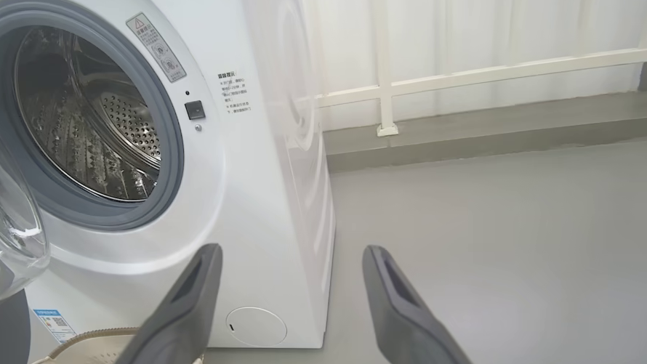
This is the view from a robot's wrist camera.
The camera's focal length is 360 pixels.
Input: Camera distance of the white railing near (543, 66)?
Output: roughly 111.5 centimetres
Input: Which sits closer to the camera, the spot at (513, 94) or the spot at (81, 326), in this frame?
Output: the spot at (81, 326)
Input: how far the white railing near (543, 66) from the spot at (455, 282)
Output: roughly 76.9 centimetres
